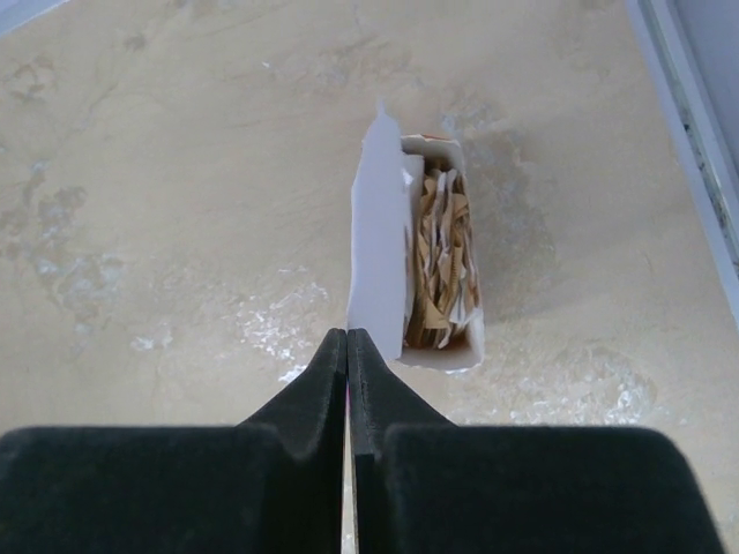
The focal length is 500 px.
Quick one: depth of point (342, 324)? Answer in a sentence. From where the picture was taken, point (342, 324) is about 0.439 meters away.
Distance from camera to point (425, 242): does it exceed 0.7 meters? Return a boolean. False
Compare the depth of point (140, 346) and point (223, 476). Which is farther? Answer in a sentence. In terms of distance to the camera, between point (140, 346) and point (223, 476) the larger belongs to point (140, 346).
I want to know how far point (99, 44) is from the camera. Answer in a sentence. Seen from the camera, point (99, 44) lies at a depth of 0.477 meters.
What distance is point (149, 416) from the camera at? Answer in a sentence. The distance from the camera to point (149, 416) is 0.474 meters.
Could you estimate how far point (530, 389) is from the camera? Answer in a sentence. The camera's distance to point (530, 389) comes out to 0.413 meters.
